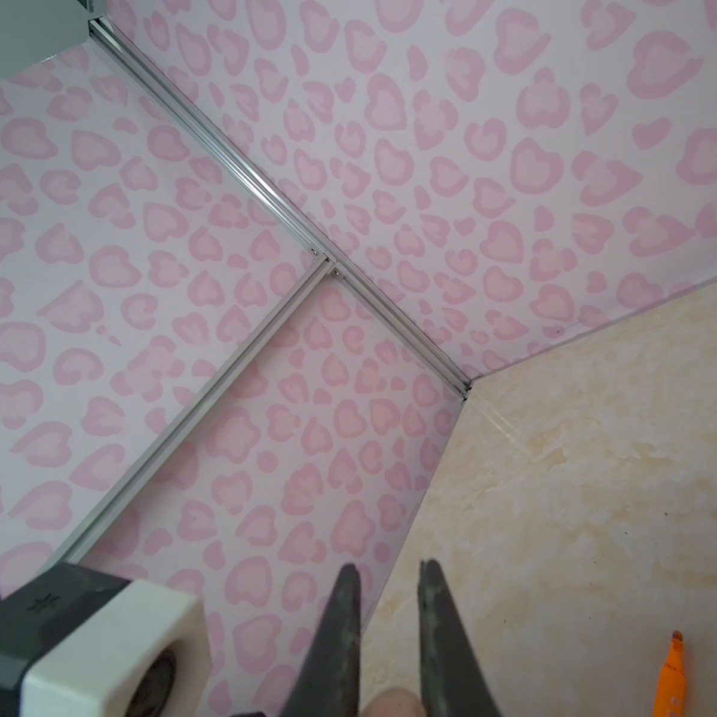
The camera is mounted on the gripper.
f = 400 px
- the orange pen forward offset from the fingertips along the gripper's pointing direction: 0.088 m
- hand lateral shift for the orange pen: 0.198 m to the right
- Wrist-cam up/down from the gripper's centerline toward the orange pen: down
